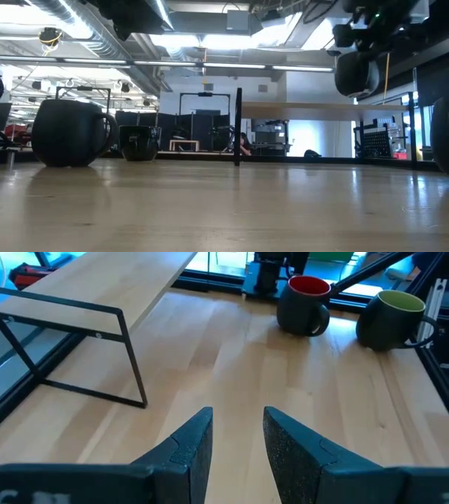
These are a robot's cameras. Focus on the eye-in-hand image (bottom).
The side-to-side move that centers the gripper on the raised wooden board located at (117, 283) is 6.6 inches left.
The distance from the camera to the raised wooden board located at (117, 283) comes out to 15.0 inches.
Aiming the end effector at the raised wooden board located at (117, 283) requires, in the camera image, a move up.
